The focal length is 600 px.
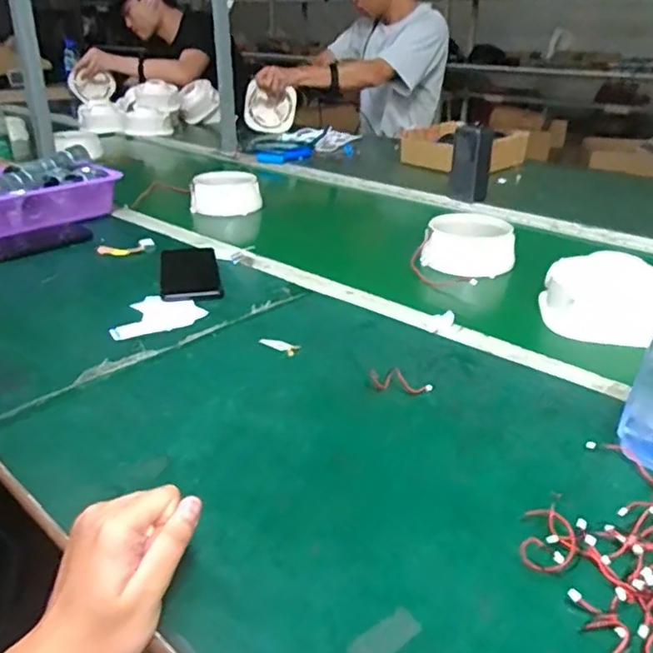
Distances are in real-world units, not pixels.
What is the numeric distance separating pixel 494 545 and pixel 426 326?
310 millimetres

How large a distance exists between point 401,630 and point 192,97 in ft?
6.086

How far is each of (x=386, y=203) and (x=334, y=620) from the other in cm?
177.6

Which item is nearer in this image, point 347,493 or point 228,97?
point 347,493

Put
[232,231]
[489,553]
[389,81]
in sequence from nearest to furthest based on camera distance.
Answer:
[489,553], [232,231], [389,81]

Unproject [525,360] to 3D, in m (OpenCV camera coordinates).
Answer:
(0.201, 0.034, 0.601)

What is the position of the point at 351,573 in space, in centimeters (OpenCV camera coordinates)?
(1.5, 15.0, 36.2)

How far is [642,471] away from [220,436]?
0.324 meters

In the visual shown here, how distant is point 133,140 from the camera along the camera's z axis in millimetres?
1764

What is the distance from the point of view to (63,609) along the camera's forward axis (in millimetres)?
306

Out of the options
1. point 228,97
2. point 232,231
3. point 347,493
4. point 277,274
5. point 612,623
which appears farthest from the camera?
point 228,97

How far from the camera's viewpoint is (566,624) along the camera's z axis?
0.328m

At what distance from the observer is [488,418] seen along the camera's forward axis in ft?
1.649

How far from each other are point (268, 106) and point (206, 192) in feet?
2.445

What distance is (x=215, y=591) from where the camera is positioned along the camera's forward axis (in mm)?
347

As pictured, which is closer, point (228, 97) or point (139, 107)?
point (228, 97)

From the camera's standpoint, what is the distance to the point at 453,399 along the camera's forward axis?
528 mm

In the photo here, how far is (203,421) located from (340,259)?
1.669 metres

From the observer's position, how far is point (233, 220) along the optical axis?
1.044 meters

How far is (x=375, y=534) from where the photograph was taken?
390 millimetres

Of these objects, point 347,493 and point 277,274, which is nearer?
point 347,493

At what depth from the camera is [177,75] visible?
7.031 feet

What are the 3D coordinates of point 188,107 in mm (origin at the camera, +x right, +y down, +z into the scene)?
(-439, -697, 1899)
